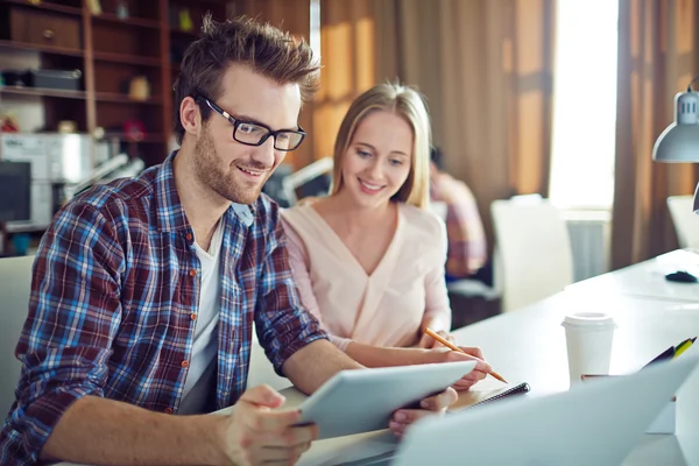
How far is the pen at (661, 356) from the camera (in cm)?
100.3
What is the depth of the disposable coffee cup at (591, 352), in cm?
116.1
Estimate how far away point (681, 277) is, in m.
2.22
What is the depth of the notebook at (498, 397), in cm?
118.5
